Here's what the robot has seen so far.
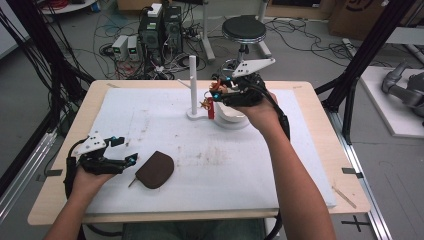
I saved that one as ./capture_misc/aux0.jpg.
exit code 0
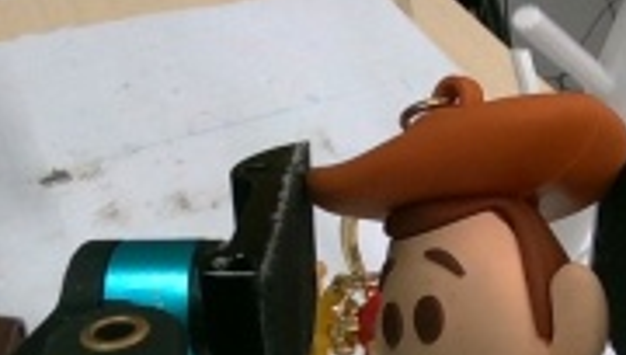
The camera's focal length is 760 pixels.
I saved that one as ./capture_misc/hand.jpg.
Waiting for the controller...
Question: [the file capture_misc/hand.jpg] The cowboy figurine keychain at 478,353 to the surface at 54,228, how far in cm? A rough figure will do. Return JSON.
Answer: {"value_cm": 36}

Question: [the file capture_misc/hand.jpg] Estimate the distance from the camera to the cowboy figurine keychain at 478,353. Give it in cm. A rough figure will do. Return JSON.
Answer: {"value_cm": 9}

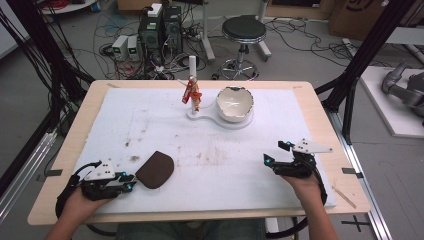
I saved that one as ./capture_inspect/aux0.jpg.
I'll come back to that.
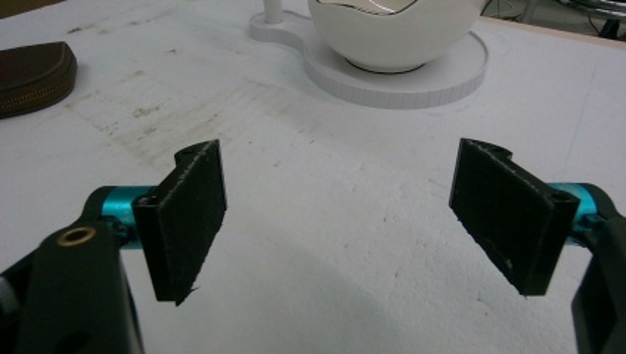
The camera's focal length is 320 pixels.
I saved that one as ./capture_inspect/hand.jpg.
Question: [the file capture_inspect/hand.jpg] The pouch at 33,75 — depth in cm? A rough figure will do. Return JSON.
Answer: {"value_cm": 27}

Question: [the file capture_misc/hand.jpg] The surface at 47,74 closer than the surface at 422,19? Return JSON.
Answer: {"value": true}

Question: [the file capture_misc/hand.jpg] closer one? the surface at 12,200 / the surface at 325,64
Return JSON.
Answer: {"value": "surface at 12,200"}

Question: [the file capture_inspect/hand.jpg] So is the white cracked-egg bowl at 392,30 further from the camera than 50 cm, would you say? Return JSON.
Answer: {"value": false}

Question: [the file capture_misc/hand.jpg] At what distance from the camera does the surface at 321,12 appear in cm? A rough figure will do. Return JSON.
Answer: {"value_cm": 59}

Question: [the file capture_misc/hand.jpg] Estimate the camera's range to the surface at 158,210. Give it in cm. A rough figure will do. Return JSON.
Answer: {"value_cm": 43}

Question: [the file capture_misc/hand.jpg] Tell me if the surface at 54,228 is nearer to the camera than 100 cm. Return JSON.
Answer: {"value": true}

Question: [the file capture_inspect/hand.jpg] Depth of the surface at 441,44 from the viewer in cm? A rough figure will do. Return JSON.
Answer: {"value_cm": 23}

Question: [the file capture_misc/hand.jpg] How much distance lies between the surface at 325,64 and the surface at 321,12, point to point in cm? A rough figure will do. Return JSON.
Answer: {"value_cm": 7}

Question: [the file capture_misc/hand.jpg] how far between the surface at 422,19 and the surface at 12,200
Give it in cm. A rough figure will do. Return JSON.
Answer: {"value_cm": 35}

